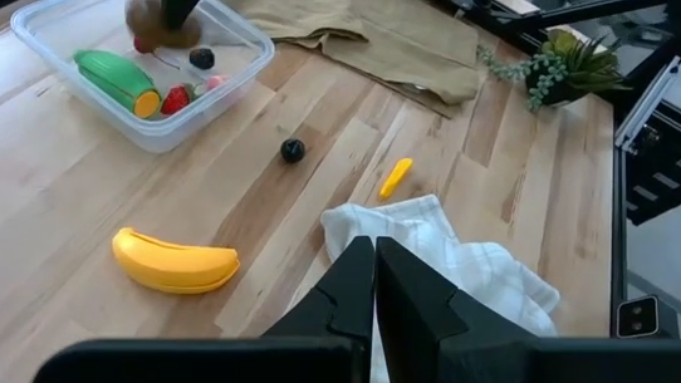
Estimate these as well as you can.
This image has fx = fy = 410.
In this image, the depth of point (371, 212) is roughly 37.8 cm.
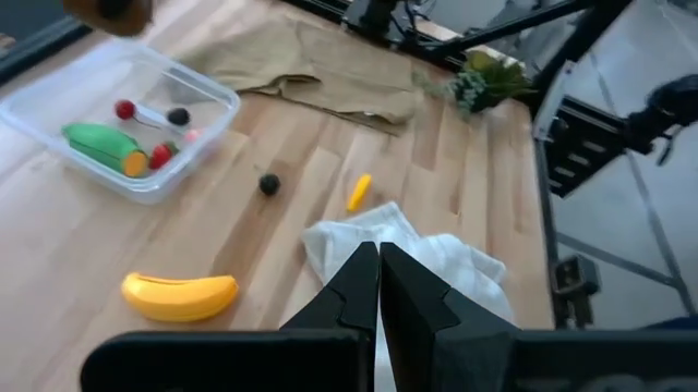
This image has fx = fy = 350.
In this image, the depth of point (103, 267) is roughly 33.1 cm.
